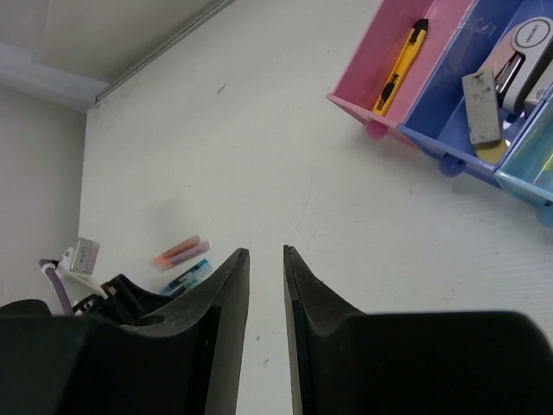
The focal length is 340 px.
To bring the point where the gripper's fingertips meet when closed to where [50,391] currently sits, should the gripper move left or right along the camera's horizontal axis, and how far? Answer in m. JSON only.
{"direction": "left", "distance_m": 0.016}

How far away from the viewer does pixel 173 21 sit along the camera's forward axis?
24.05 inches

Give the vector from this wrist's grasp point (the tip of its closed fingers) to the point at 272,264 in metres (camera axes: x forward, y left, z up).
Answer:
(0.256, 0.001, -0.046)

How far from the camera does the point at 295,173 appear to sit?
0.40m

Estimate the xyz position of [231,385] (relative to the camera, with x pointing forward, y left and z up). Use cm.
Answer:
(11.1, 1.5, -5.7)

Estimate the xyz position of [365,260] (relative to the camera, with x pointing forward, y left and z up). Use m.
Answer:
(0.336, -0.085, -0.050)

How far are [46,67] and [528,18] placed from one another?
2.910 ft

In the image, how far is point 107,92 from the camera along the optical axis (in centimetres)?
76.7

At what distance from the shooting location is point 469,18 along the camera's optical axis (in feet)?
0.78

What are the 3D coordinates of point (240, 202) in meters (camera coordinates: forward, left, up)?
(0.452, 0.050, 0.010)

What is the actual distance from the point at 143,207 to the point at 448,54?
518mm

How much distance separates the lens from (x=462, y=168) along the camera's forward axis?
25.9 centimetres

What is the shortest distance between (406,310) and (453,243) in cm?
7.3

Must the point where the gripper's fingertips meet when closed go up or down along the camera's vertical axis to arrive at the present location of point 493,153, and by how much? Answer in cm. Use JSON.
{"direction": "up", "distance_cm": 6.4}

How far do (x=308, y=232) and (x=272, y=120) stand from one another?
0.509 ft

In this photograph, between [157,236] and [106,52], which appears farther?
[106,52]

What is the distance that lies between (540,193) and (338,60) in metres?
0.26

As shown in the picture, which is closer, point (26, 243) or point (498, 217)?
point (498, 217)

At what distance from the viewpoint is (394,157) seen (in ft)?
1.09

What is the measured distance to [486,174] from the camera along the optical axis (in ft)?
0.82

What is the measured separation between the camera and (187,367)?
0.202ft

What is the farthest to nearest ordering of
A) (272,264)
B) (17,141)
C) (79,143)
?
1. (79,143)
2. (17,141)
3. (272,264)

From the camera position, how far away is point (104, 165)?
2.361 ft

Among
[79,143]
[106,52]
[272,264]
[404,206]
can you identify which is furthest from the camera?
[79,143]

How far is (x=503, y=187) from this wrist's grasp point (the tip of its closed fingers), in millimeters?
196

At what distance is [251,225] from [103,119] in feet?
1.74

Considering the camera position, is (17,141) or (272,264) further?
(17,141)
